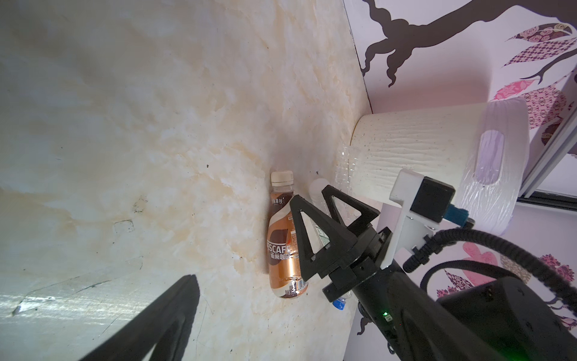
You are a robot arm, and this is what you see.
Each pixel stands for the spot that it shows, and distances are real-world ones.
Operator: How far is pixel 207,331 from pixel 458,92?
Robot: That's roughly 71.0 centimetres.
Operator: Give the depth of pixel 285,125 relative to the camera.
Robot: It's about 31.0 centimetres away.
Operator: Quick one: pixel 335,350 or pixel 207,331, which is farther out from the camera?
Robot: I'd go with pixel 335,350.
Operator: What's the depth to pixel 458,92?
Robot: The camera is 52.3 centimetres from pixel 458,92.
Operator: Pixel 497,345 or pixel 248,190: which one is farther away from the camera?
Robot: That would be pixel 248,190.
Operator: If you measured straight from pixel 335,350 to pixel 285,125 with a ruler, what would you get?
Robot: It's about 67.2 centimetres.
